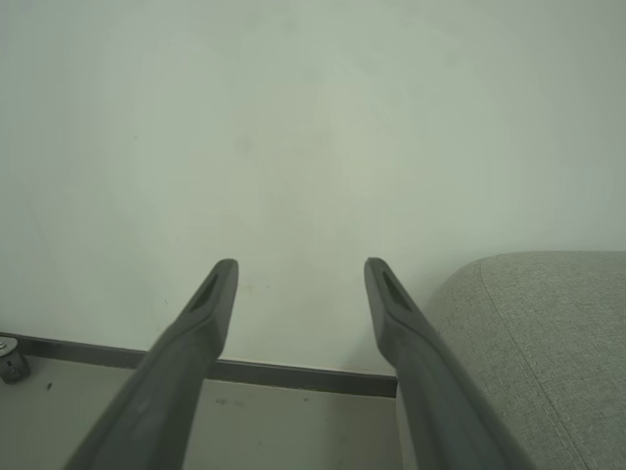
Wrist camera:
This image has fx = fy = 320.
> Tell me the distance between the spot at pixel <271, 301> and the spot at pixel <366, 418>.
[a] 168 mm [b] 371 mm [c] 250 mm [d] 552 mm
c
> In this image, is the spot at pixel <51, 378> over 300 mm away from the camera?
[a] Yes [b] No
a
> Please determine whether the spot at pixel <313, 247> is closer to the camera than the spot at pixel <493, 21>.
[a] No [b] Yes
a
